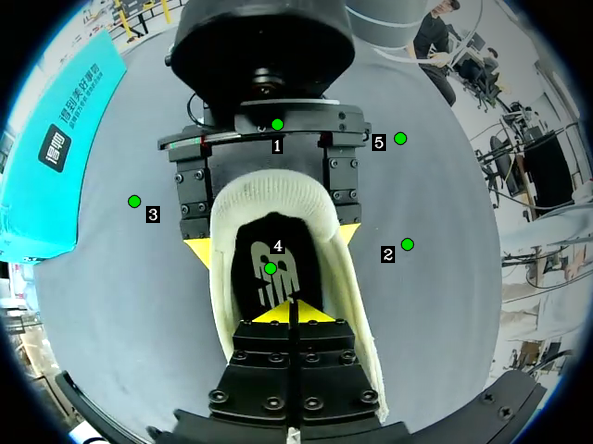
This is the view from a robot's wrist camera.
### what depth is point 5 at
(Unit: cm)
21.3

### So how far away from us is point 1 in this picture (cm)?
9.5

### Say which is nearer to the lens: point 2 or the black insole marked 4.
black insole marked 4

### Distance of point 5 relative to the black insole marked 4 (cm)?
23.0

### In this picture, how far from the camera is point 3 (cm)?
16.0

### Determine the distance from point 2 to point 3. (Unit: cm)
30.1

